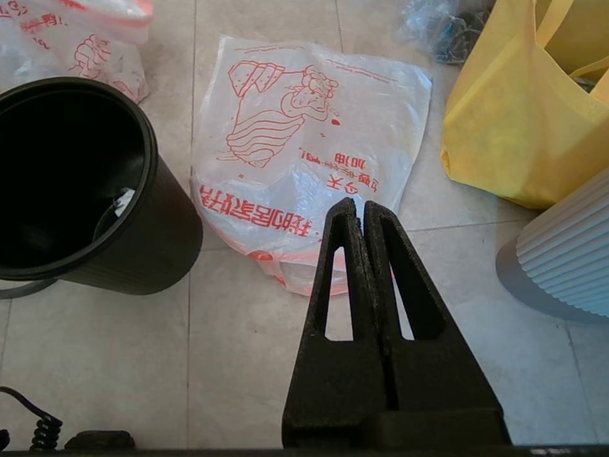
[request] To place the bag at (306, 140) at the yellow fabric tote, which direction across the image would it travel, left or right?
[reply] Right.
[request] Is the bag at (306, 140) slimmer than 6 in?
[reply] No.
